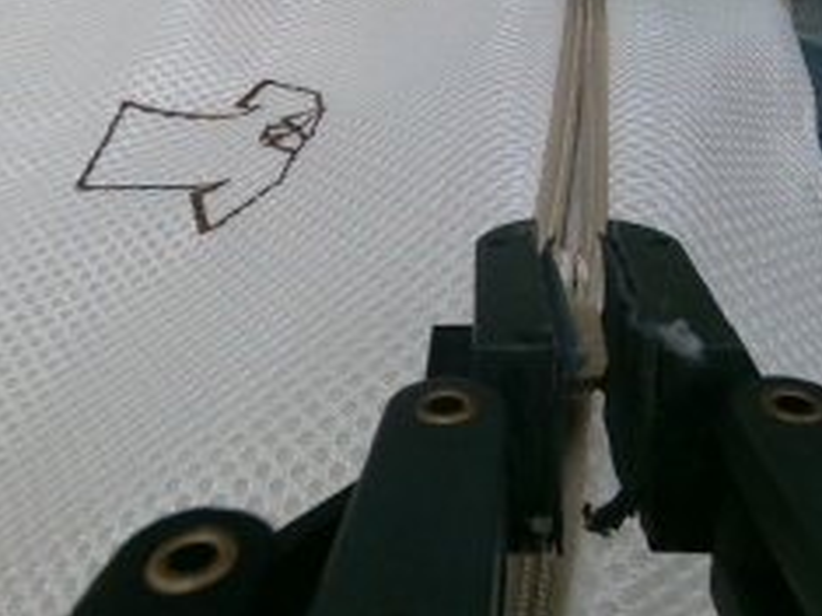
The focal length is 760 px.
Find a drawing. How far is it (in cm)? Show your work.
Pixel: (208, 155)
Edges: (77, 180), (302, 147)
Size in the image = √((302 - 77)² + (180 - 147)²) = 227 px
True size ≈ 6.1 cm
Depth = focal length · true size / size in the image = 760 · 6.1 / 227 = 20.4 cm
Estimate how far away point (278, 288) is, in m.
0.197
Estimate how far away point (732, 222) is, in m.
0.209
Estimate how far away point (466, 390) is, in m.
0.074
